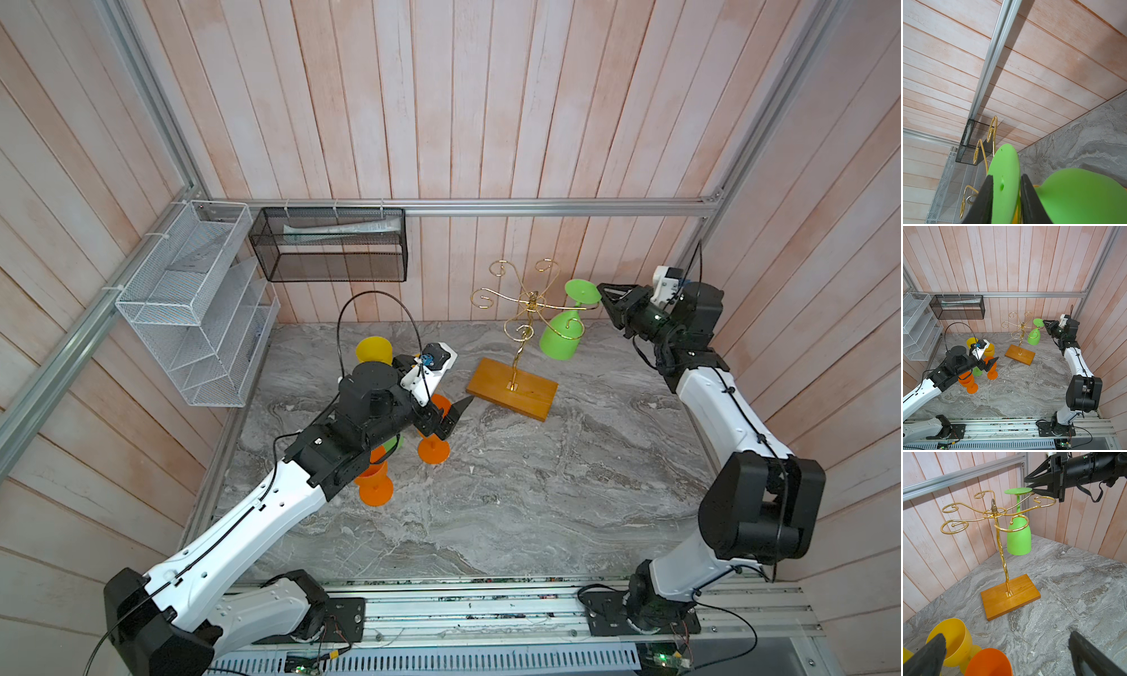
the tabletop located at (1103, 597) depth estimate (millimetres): 470
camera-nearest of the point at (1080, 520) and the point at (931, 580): point at (931, 580)
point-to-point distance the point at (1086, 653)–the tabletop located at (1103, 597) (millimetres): 485
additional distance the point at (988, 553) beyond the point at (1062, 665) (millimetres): 388
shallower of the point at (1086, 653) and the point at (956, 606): point at (1086, 653)
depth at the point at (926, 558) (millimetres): 486
